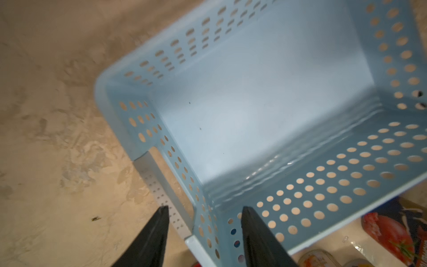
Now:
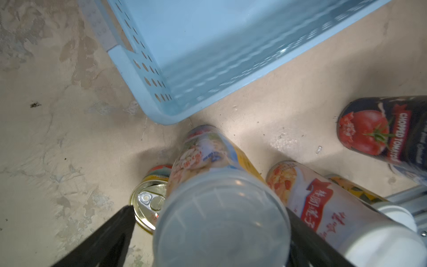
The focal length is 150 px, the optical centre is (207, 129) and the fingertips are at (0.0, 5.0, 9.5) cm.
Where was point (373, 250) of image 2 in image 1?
out of view
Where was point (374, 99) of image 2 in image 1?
[398, 207]
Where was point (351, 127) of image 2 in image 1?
[377, 229]
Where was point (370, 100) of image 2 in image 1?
[394, 207]
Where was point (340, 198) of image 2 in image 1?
out of view
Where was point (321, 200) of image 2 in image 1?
out of view
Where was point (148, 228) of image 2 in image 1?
out of view
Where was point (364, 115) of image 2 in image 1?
[388, 222]
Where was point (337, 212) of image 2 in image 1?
out of view
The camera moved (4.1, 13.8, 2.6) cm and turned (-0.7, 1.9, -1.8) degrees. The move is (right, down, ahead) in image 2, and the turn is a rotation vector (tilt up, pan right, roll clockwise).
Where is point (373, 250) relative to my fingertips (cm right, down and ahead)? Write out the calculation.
Same point in image 1: out of view, so can't triangulate
Estimated depth ≈ 10.1 cm
Right of the camera ≈ 11.3 cm
Down from the camera ≈ 7.7 cm
Offset = (right, down, depth) - fingertips = (11.3, 7.7, 10.1) - (0.0, 5.0, 9.5) = (11.3, 2.7, 0.6) cm
Between the fingers? no
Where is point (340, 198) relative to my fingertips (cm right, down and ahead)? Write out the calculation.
Same point in image 1: out of view, so can't triangulate
Estimated depth ≈ 13.1 cm
Right of the camera ≈ 11.8 cm
Down from the camera ≈ 5.7 cm
Offset = (right, down, depth) - fingertips = (11.8, 5.7, 13.1) - (0.0, 5.0, 9.5) = (11.8, 0.7, 3.6) cm
Between the fingers? no
